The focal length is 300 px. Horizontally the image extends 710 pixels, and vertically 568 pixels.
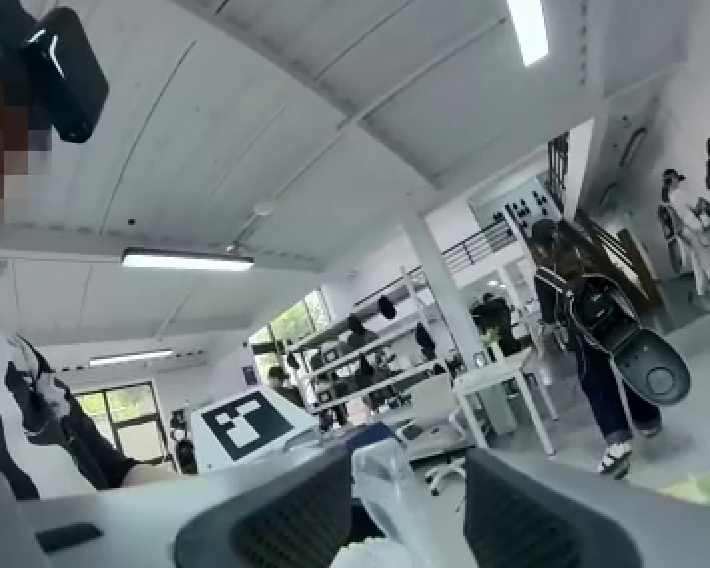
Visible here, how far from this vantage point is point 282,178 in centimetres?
258.0

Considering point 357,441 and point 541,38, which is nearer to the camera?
point 541,38

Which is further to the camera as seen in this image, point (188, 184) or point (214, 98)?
point (188, 184)

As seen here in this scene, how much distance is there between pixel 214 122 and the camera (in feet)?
6.011

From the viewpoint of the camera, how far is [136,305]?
11.288ft

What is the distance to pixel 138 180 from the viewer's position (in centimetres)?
198.4

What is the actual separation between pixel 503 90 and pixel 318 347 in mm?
3528

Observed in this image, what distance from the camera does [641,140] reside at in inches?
115.87

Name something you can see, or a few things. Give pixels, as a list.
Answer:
- lid (393,503)

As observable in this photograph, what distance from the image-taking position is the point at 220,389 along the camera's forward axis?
17.322 feet

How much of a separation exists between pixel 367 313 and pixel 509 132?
2519 mm

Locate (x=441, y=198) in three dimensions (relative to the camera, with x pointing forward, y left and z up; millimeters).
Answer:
(3284, -966, 992)

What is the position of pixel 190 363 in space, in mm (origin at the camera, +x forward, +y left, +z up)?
(5437, 3168, -1460)

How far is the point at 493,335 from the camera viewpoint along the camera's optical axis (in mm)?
2871

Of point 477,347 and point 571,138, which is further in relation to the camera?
point 571,138

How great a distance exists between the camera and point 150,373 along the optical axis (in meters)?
5.160

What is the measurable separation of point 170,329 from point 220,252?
2.035 metres

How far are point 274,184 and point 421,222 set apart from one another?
1692 millimetres
